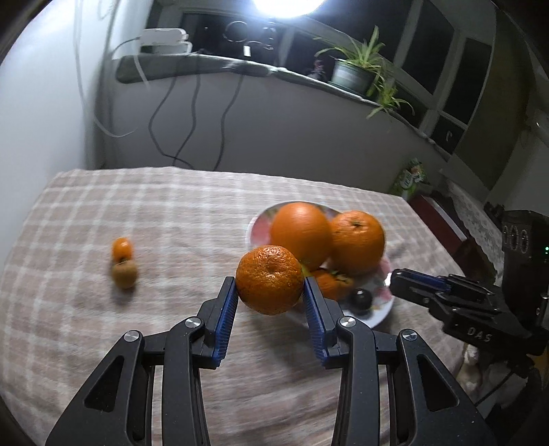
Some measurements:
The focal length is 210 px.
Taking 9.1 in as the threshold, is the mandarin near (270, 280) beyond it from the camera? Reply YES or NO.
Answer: NO.
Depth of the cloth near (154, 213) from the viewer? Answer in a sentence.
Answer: It's about 9.3 in away.
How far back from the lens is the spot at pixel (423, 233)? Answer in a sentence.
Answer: The spot at pixel (423, 233) sits about 15.6 in away.
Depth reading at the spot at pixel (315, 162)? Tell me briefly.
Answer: Close to 28.0 in.
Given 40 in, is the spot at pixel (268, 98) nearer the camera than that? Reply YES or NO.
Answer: YES.
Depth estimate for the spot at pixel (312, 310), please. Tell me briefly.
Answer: 3.6 in.
